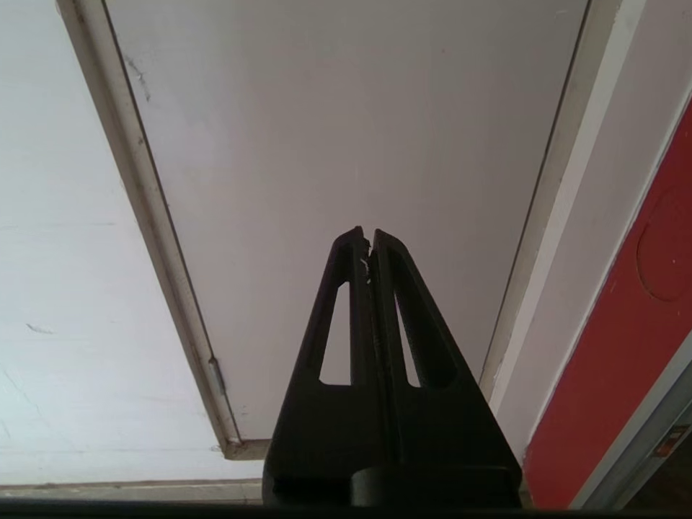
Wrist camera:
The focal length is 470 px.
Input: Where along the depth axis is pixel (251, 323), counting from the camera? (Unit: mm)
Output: I'd estimate 793 millimetres.
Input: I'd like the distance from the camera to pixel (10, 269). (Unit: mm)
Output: Pixel (10, 269) sits about 660 millimetres away.
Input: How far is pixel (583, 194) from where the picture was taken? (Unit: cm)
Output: Around 61.3 centimetres.
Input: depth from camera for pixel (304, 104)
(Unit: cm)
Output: I'd estimate 55.3 centimetres.
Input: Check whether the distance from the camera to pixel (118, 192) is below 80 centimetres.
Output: Yep
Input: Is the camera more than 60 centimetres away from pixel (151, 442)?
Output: Yep
